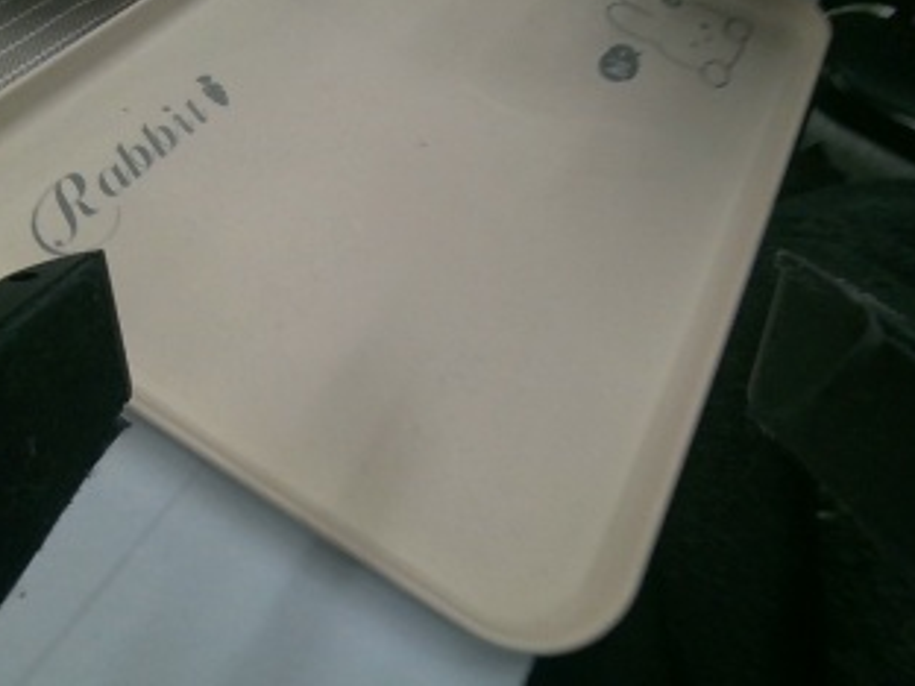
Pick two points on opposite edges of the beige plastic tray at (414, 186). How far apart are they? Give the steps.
True size ~ 27.4 cm
Edge pixels: (3, 91), (720, 342)
Apparent size = sqrt((720 - 3)**2 + (342 - 91)**2) = 760 px
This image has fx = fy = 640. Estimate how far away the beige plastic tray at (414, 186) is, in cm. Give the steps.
Depth = focal length * true size / apparent size = 640 * 27.4 / 760 = 23.1 cm
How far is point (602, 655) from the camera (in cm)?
21.1
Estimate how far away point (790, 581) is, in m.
0.20
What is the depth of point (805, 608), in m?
0.20
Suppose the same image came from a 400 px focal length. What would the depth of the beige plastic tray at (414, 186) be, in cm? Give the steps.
Depth = focal length * true size / apparent size = 400 * 27.4 / 760 = 14.4 cm
